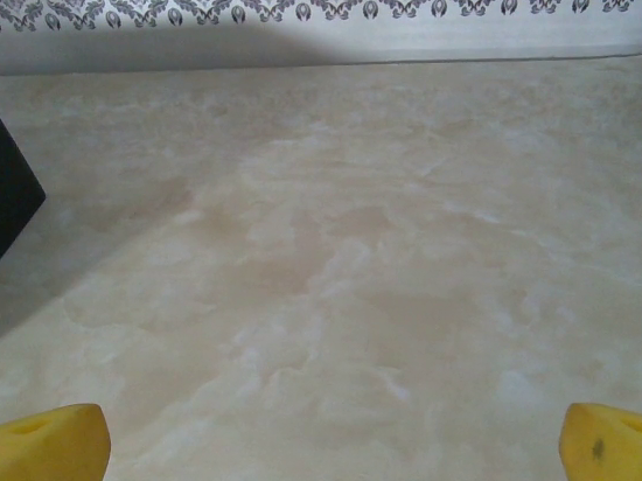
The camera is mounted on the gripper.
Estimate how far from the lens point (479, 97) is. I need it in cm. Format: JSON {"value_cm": 36.7}
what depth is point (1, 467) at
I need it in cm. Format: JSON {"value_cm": 6.6}
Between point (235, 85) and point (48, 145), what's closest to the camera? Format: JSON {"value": "point (48, 145)"}
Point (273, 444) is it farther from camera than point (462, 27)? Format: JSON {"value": false}
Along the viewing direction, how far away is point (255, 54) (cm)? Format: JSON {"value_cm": 44.4}
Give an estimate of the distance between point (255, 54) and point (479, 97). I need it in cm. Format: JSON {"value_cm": 21.4}
